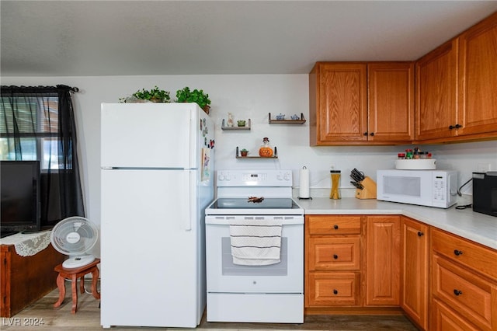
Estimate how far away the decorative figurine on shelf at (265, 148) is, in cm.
252.5
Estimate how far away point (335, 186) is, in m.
2.548
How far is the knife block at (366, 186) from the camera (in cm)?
248.2
